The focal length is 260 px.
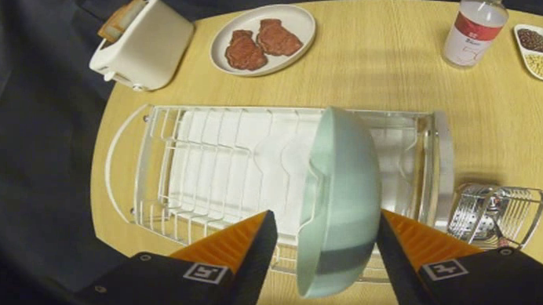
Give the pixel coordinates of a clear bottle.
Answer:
(474, 23)

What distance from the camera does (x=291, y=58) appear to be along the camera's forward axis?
386mm

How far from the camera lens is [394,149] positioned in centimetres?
30.5

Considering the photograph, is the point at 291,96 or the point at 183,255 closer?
the point at 183,255

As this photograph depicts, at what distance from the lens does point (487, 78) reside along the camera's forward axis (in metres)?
0.26

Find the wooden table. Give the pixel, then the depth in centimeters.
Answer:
(512, 125), 23.8 centimeters

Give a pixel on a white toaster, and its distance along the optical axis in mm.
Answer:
(143, 45), 430 mm

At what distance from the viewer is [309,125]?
14.36 inches

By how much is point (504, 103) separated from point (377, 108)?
0.654 feet

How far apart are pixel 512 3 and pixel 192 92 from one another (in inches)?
27.25

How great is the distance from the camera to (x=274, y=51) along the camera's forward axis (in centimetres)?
41.0

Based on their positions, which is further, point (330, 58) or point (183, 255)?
point (330, 58)

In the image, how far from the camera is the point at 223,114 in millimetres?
431

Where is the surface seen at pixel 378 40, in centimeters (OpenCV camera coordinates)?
(16.8, -20.7, 35.1)

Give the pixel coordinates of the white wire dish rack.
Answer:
(214, 164)

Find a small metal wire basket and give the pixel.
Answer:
[497, 216]

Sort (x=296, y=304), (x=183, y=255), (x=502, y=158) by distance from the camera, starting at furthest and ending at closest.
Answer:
(x=296, y=304), (x=502, y=158), (x=183, y=255)

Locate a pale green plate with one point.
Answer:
(340,187)

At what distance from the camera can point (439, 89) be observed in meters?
0.30

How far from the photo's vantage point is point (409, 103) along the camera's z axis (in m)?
0.31

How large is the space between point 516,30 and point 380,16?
25.6 cm

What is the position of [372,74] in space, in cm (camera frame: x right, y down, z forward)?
(14.8, -13.2, 34.4)

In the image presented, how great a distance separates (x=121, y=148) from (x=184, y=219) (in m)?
0.29
